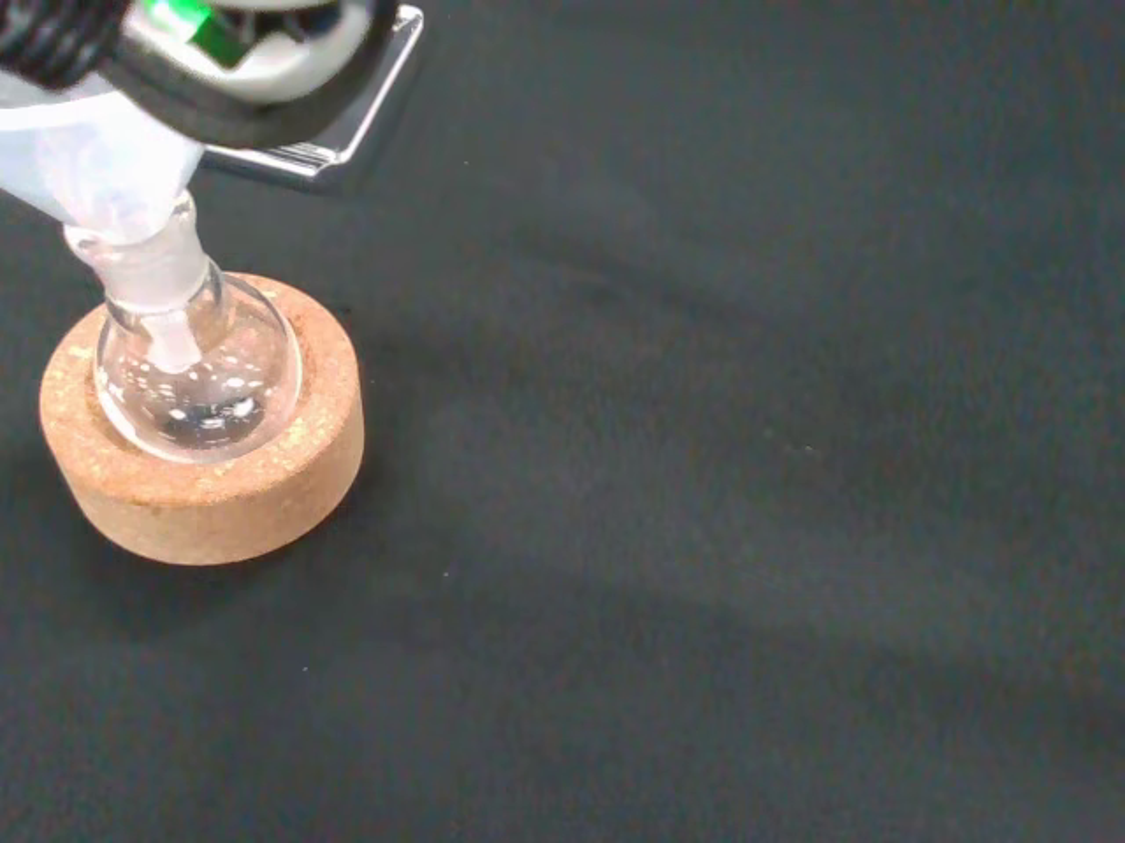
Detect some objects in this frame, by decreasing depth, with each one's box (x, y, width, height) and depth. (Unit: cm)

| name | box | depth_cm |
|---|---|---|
| round cork ring | [40, 276, 324, 290] | 26.9 |
| clear glass flask | [65, 193, 237, 271] | 26.0 |
| white plastic funnel | [0, 74, 202, 170] | 18.5 |

